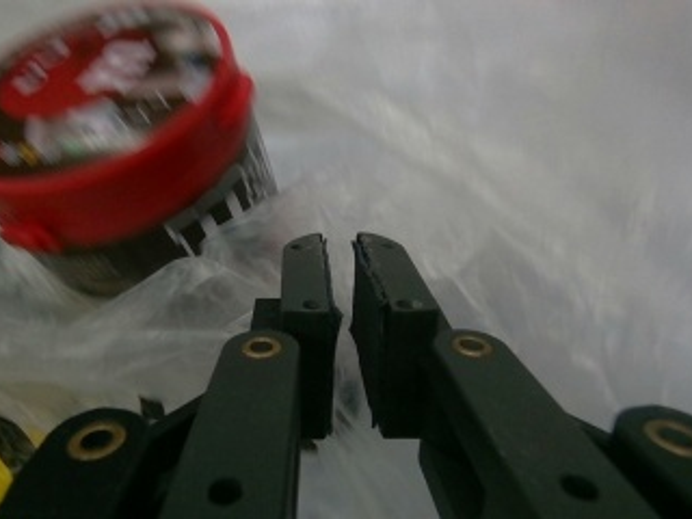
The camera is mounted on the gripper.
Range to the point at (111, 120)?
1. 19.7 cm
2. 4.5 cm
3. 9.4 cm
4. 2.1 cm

3.

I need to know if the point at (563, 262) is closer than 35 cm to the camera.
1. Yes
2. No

1.

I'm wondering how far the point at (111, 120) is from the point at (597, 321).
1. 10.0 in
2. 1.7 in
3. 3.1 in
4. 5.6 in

4.

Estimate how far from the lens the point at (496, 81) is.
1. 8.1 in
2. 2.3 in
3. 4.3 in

1.

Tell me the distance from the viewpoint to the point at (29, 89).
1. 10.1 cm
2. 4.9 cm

1.

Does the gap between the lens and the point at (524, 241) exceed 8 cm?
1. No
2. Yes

2.

